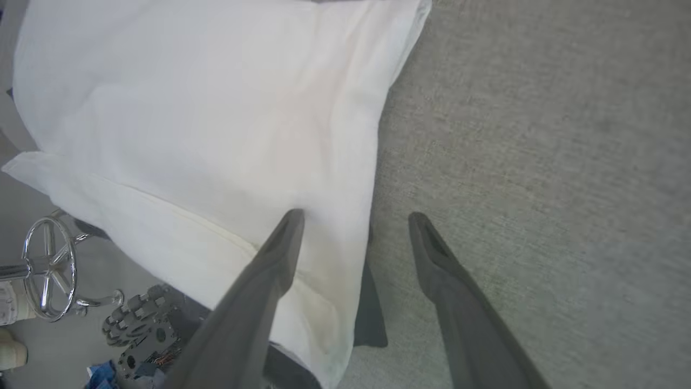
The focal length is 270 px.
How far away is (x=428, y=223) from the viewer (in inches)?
3.76

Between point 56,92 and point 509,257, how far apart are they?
1.105ft

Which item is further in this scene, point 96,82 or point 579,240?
point 96,82

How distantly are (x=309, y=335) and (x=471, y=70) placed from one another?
0.457 ft

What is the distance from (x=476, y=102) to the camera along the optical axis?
0.110 meters

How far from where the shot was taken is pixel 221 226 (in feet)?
0.495

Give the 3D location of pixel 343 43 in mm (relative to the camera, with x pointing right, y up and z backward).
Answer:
(-1, 68, -120)

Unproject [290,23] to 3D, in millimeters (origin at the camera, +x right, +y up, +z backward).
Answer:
(-27, 84, -131)

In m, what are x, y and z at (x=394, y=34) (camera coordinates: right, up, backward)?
(0.020, 0.066, -0.111)

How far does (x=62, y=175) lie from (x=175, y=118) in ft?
0.426

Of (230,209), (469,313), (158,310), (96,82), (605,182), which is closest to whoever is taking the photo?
(469,313)

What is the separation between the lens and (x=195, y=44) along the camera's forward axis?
154 mm

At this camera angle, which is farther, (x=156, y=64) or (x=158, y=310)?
(x=158, y=310)

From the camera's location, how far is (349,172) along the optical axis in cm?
12.0

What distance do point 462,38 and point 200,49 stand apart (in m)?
0.141

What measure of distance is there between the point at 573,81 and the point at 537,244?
6.4cm

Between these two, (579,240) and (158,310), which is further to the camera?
(158,310)

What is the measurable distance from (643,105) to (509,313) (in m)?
0.092

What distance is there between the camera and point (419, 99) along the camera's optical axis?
0.117 m

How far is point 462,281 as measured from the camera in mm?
74

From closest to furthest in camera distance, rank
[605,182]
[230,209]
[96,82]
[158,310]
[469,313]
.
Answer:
[469,313]
[605,182]
[230,209]
[96,82]
[158,310]

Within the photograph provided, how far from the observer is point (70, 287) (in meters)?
0.563

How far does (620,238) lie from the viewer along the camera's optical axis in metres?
0.094
